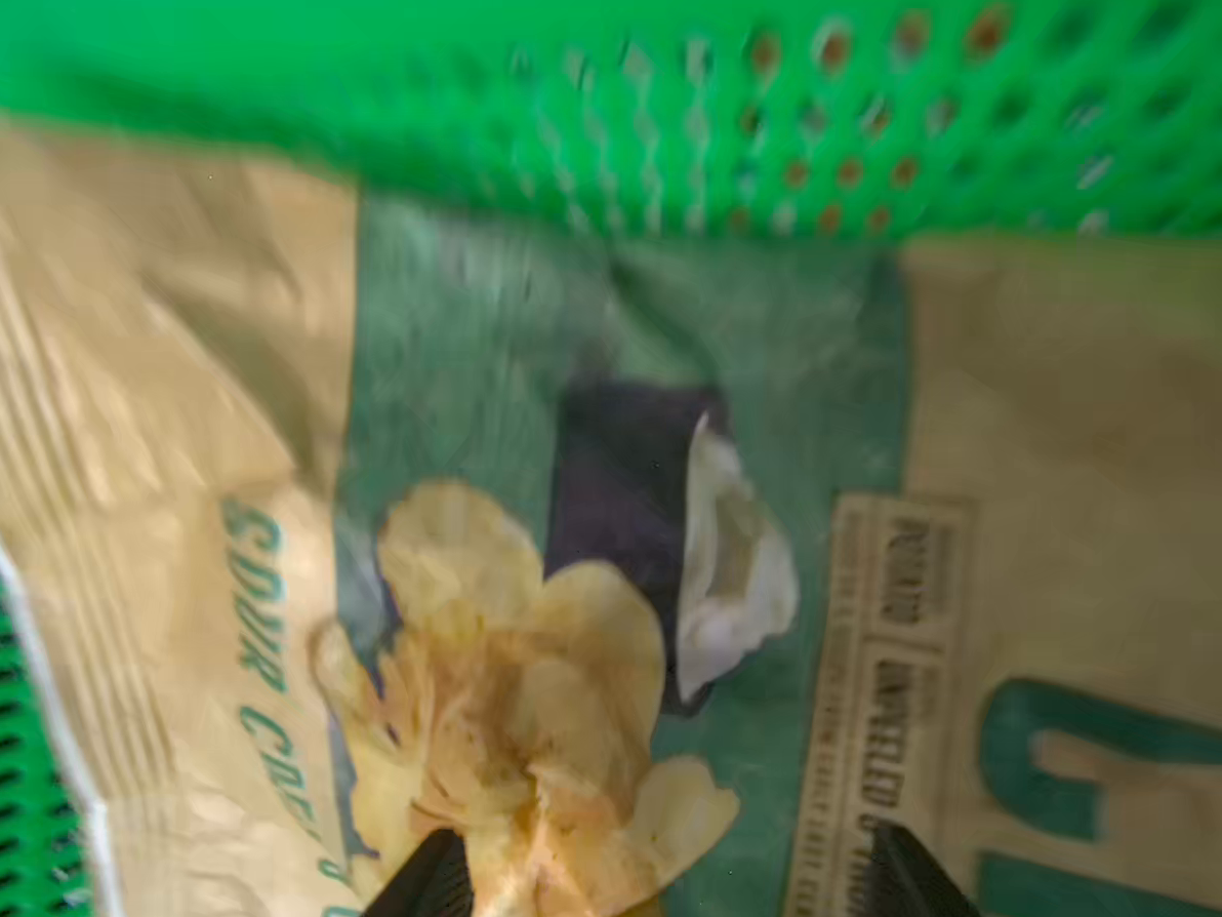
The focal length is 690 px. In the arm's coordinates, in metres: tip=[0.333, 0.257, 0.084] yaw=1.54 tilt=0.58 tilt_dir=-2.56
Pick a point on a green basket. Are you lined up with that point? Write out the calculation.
Green basket: pixel (525, 77)
Where the gripper would land: (702, 819)
Error right in the picture ≈ -0.015 m
Error up in the picture ≈ 0.097 m
Picture right, in the arm's axes = (cos(yaw), sin(yaw)) = (cos(1.54), sin(1.54)) = (0.031, 1.000)
Picture up, in the arm's axes = (-sin(yaw), cos(yaw)) = (-1.000, 0.031)
Move = error right * picture right + error up * picture up = -0.015 * (0.031, 1.000) + 0.097 * (-1.000, 0.031) = (-0.097, -0.012) m
Goal = tip + move = (0.333, 0.257) + (-0.097, -0.012) = (0.236, 0.245) m
Length of the move = sqrt((-0.097)^2 + (-0.012)^2) = 0.098 m
Lined up (within 0.02 m)? 0.098 >= 0.02, so no
